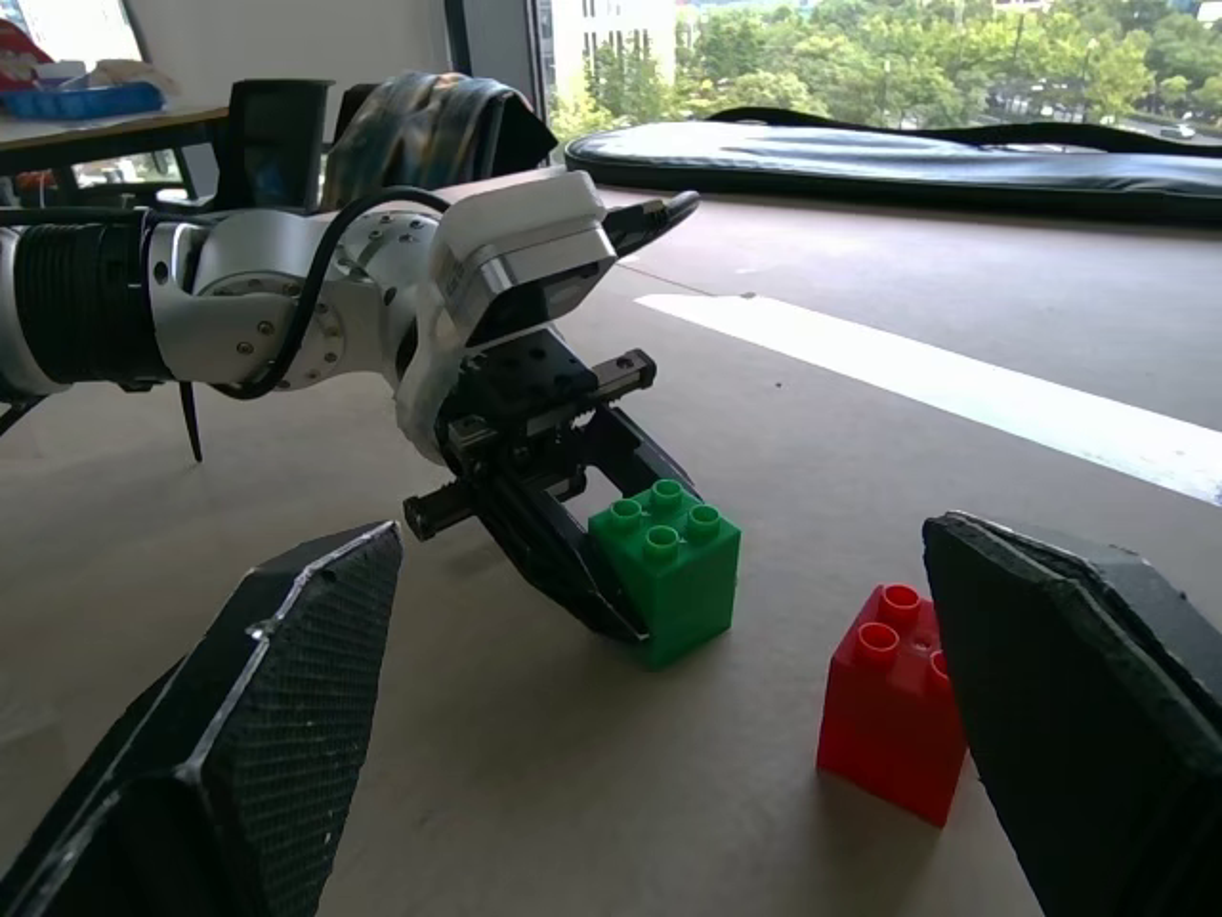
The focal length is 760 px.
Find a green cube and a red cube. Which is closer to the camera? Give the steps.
Green cube: at (669, 543), depth: about 20.2 cm
Red cube: at (892, 740), depth: about 16.3 cm
Comparison: 16.3 < 20.2
Closer: red cube
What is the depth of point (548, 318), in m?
0.239
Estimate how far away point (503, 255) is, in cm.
19.7
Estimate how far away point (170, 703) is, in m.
0.061
